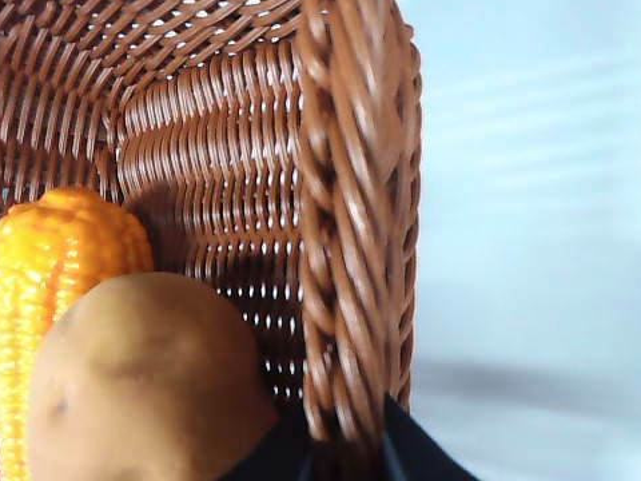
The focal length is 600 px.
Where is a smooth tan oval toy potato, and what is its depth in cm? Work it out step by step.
Position in the image: (150, 401)
Edge pixels: (31, 397), (265, 391)
Size in the image = sqrt((265 - 31)**2 + (397 - 391)**2) = 234 px
True size ~ 5.9 cm
Distance from the camera = focal length * true size / size in the image = 600 * 5.9 / 234 = 15.1 cm
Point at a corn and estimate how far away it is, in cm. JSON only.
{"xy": [58, 245], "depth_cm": 18.9}
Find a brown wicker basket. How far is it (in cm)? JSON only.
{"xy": [238, 104], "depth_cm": 20.5}
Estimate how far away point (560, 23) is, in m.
0.264
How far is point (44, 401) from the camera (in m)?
0.151
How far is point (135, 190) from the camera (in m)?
0.235
